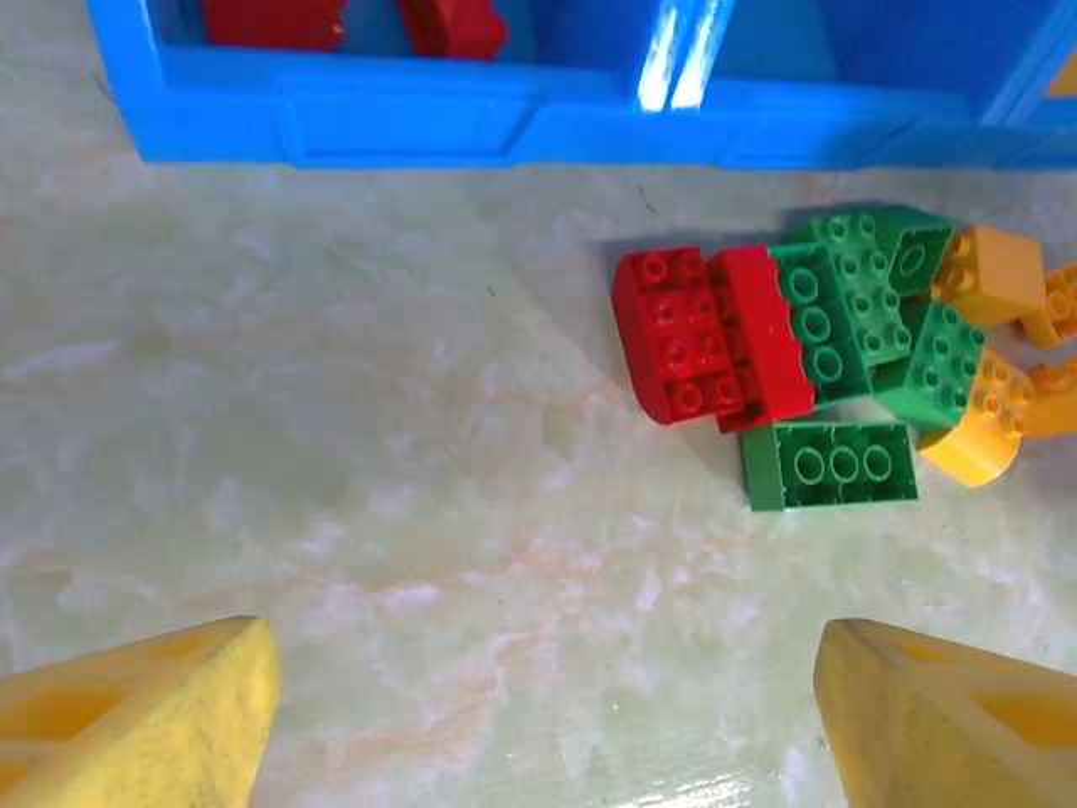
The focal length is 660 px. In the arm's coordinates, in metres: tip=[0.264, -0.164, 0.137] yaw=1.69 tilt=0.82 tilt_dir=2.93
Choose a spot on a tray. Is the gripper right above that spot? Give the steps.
Tray: pixel (505, 125)
Where the gripper would land: (417, 588)
Gap right in the image ≈ 0.011 m
Gap up in the image ≈ 0.140 m
Image right, in the arm's axes = (cos(yaw), sin(yaw)) = (cos(1.69), sin(1.69)) = (-0.119, 0.993)
Image up, in the arm's axes = (-sin(yaw), cos(yaw)) = (-0.993, -0.119)
Move = gap right * image right + gap up * image up = 0.011 * (-0.119, 0.993) + 0.140 * (-0.993, -0.119) = (-0.140, -0.006) m
New position = tip + move = (0.264, -0.164) + (-0.140, -0.006) = (0.124, -0.170) m
Distance to move = sqrt((-0.140)^2 + (-0.006)^2) = 0.140 m
Lined up (within 0.02 m)? 0.140 >= 0.02, so no
